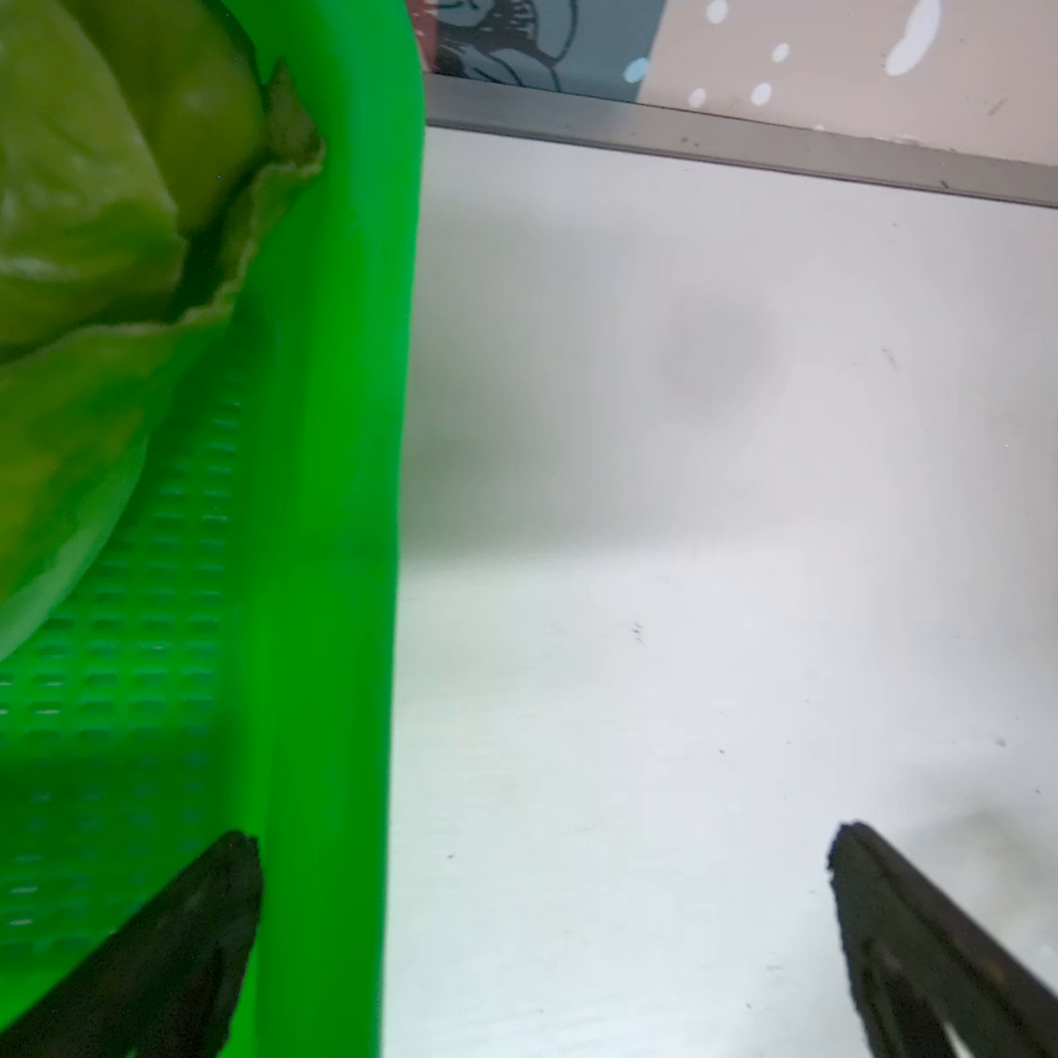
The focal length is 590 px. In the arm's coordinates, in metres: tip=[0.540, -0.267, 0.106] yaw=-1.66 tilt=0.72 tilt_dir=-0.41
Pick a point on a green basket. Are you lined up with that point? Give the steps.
Green basket: at (187, 711)
Going straight down, the gripper lands at: (464, 760)
Gap right in the image ~ -0.076 m
Gap up in the image ~ 0.015 m
Image right, in the arm's axes = (cos(yaw), sin(yaw)) = (cos(-1.66), sin(-1.66)) = (-0.089, -0.996)
Image up, in the arm's axes = (-sin(yaw), cos(yaw)) = (0.996, -0.089)
Move = gap right * image right + gap up * image up = -0.076 * (-0.089, -0.996) + 0.015 * (0.996, -0.089) = (0.022, 0.074) m
Target = tip + move = (0.540, -0.267) + (0.022, 0.074) = (0.562, -0.193) m
Distance to move = sqrt(0.022**2 + 0.074**2) = 0.077 m
Lined up (within 0.02 m)? 0.077 >= 0.02, so no
